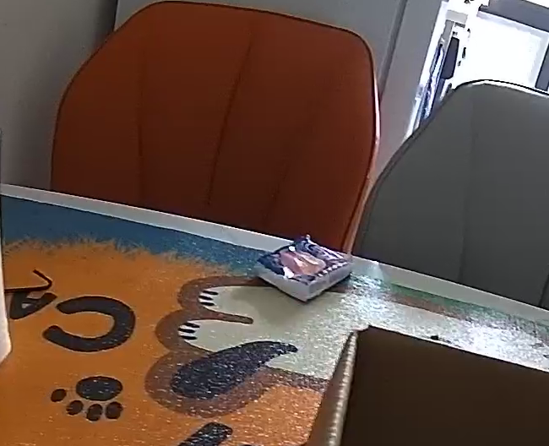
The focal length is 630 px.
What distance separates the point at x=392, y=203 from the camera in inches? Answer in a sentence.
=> That's 26.6 inches.
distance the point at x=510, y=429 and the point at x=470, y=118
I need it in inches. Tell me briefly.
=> About 19.2 inches apart.
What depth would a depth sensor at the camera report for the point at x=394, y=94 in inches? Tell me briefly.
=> 37.9 inches, roughly.
